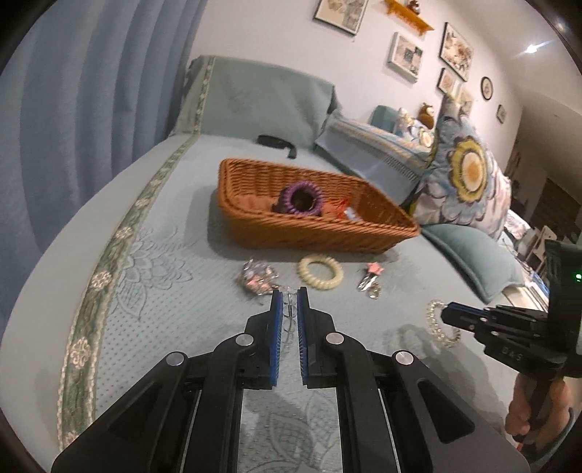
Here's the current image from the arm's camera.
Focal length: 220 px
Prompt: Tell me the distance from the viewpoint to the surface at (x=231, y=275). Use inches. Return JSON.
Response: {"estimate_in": 8.9}

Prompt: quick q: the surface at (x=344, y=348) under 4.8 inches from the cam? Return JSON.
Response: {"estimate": true}

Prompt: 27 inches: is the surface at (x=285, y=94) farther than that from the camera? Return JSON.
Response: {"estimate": true}

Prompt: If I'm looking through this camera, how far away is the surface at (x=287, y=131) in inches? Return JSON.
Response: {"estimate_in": 42.6}

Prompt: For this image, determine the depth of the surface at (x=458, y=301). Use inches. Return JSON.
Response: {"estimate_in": 11.5}

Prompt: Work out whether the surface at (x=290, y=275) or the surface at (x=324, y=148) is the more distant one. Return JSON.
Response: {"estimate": "surface at (x=324, y=148)"}

